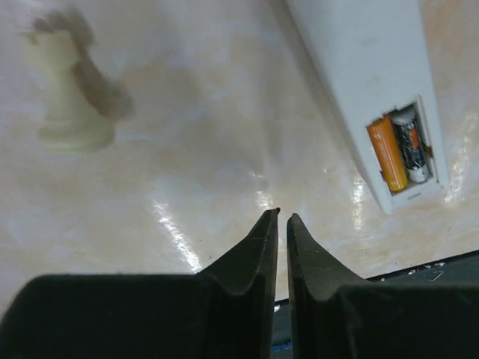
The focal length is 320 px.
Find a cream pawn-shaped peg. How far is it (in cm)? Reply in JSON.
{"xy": [77, 131], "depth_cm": 10.8}
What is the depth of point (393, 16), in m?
0.100
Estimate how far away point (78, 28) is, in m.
0.104
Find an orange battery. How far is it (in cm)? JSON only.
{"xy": [379, 130], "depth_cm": 12.8}
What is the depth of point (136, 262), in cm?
18.3
